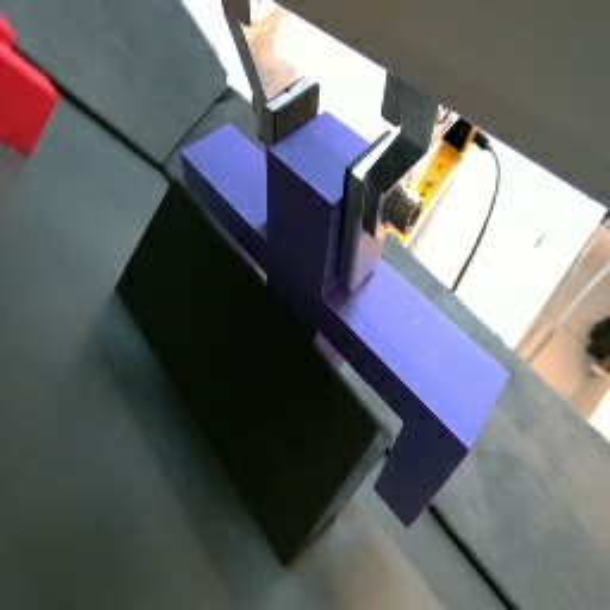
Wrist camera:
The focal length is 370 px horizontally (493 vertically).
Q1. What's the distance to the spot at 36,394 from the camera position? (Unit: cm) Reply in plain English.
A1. Roughly 9.8 cm from the viewpoint.

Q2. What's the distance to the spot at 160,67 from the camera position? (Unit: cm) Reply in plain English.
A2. Roughly 48.8 cm from the viewpoint.

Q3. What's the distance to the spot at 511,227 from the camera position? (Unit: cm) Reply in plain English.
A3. Roughly 53.7 cm from the viewpoint.

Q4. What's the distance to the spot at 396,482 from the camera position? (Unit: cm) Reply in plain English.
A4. Roughly 15.1 cm from the viewpoint.

